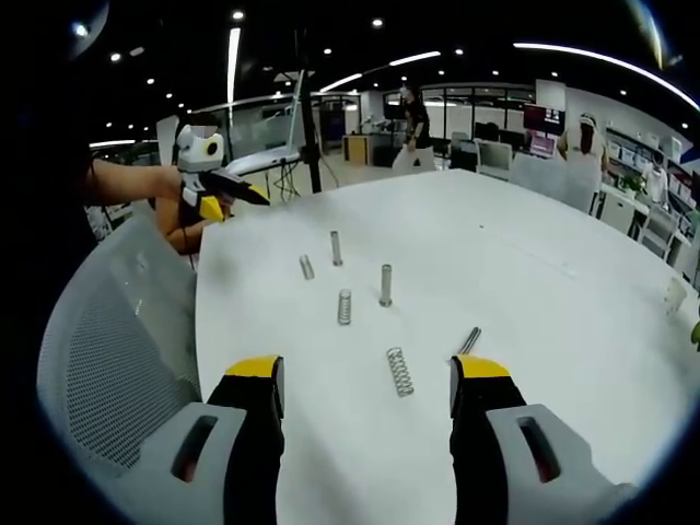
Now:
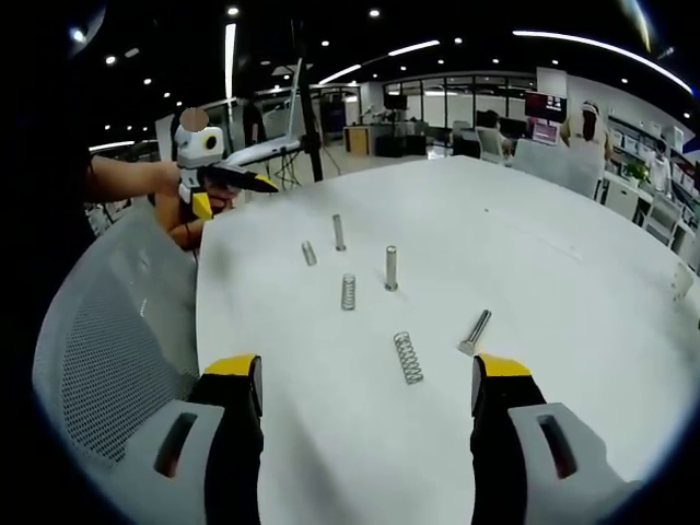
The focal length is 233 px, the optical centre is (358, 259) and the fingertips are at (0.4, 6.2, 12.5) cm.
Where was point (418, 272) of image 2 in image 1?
[412, 288]
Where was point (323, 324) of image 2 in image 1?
[320, 337]
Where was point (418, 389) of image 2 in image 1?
[409, 402]
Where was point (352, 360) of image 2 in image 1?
[347, 373]
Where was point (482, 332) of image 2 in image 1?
[472, 348]
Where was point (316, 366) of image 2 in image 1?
[314, 378]
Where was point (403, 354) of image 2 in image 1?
[395, 368]
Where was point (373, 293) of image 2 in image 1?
[368, 309]
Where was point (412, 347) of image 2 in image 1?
[404, 361]
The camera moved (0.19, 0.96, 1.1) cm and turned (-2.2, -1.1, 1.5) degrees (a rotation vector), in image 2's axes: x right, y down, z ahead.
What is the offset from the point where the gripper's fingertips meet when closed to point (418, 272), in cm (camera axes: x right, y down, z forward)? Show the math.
Match in image 1: (412, 288)
Lens distortion: small
Without the rotation = (412, 288) rotated by (2.2, 1.1, -1.5) degrees = (417, 278)
Parallax in y = 278 - 272 = 6 px, too small to triangulate
Depth by eye ≈ 30.7 cm
Right of the camera ≈ 8.0 cm
Down from the camera ≈ 1.9 cm
From the fingertips = (right, down, depth) - fingertips = (8.0, 1.9, 30.7) - (0.4, 6.2, 12.5) = (7.6, -4.3, 18.2) cm
Would the fingertips close on that exact spot? no
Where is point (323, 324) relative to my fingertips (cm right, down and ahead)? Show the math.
Match in image 1: (320, 337)
Lens distortion: small
Without the rotation = (320, 337) rotated by (2.2, 1.1, -1.5) degrees = (327, 328)
Parallax in x = 327 - 323 = 4 px, too small to triangulate
Depth by eye ≈ 24.7 cm
Right of the camera ≈ -3.9 cm
Down from the camera ≈ 7.2 cm
From the fingertips = (right, down, depth) - fingertips = (-3.9, 7.2, 24.7) - (0.4, 6.2, 12.5) = (-4.3, 1.0, 12.2) cm
Would the fingertips close on that exact spot? no
